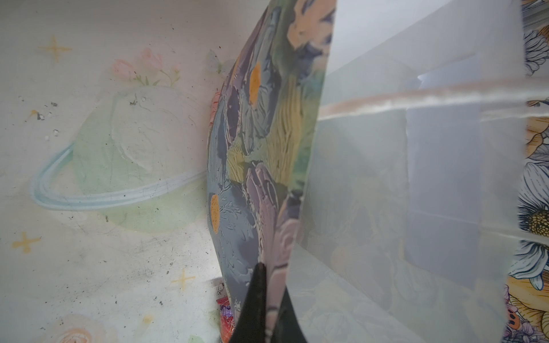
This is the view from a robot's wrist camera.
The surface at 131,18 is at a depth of two hundred fifty-one millimetres.
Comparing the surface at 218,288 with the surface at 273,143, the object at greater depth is the surface at 218,288.
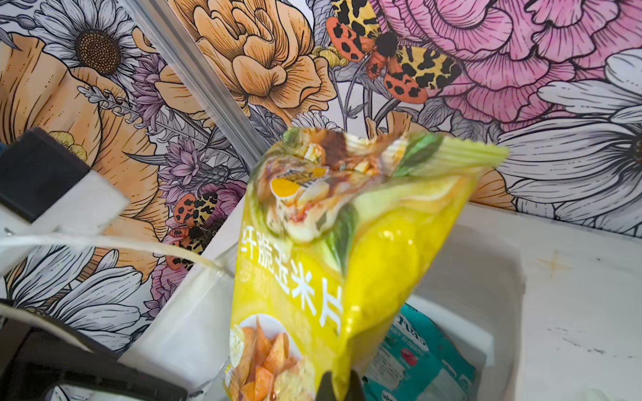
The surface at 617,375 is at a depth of two hundred seventy millimetres.
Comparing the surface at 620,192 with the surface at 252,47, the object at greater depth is the surface at 252,47.
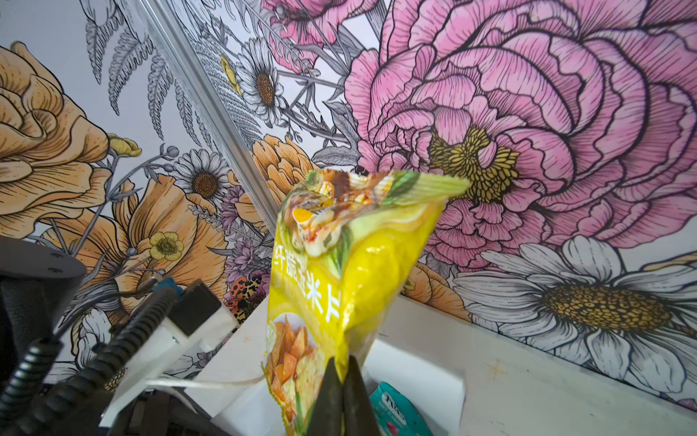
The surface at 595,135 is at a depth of two hundred millimetres.
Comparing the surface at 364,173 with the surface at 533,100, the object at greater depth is the surface at 364,173.
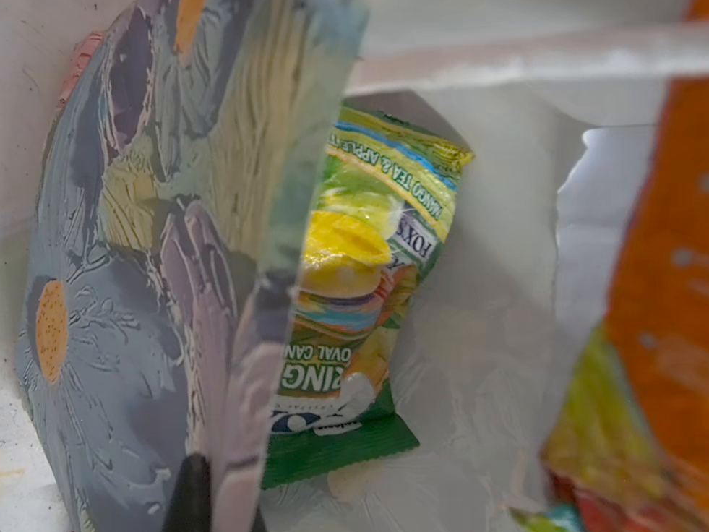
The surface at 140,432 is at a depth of one hundred eleven millimetres.
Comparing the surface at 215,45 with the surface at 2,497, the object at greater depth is the surface at 2,497.
